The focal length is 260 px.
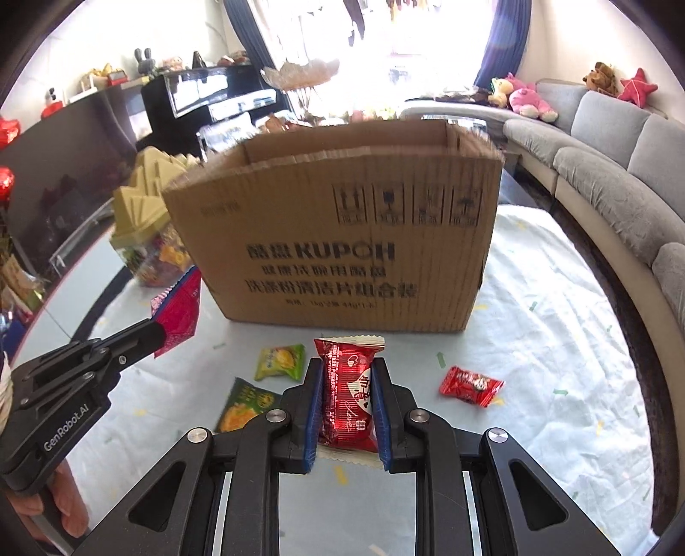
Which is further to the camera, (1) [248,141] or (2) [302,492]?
(1) [248,141]

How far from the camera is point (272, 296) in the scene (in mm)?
211

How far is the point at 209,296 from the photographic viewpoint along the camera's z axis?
292mm

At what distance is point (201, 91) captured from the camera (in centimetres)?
137.1

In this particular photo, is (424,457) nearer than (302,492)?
Yes

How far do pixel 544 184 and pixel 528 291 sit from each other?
1.238m

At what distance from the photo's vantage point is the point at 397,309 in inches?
7.76

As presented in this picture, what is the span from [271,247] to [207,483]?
148 mm

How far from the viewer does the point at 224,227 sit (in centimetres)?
16.5

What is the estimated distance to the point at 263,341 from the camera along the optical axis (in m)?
0.234

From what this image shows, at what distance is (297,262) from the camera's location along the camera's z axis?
0.178 m

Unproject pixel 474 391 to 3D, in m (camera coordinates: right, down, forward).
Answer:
(0.089, 0.067, 0.160)

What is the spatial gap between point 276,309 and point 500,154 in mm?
203

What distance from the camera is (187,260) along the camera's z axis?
33.7 cm

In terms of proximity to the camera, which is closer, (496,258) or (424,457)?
(424,457)

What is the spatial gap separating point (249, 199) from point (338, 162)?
0.200 ft

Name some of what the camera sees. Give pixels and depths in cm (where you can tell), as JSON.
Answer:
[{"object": "darker green packet", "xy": [247, 404], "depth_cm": 18.0}, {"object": "red wrapped snack", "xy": [349, 393], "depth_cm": 10.5}, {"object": "small green snack packet", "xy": [279, 362], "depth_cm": 20.1}, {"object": "grey sofa", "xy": [608, 163]}, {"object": "open cardboard box", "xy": [339, 239], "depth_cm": 15.9}, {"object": "small red candy", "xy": [471, 384], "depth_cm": 16.2}]

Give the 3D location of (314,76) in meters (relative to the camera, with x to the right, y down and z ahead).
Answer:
(-0.068, -0.460, 0.412)
